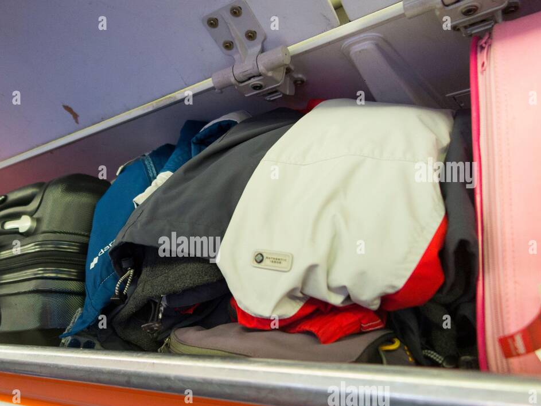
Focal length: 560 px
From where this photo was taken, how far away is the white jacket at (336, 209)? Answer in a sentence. I'd estimate 70.7 centimeters.
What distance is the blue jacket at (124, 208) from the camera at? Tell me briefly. 103.3 centimeters or so.
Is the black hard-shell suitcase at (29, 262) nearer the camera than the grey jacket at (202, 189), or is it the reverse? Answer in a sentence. The grey jacket is nearer the lens.
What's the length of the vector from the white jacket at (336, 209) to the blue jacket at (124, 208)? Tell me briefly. Just about 44.9 centimeters.
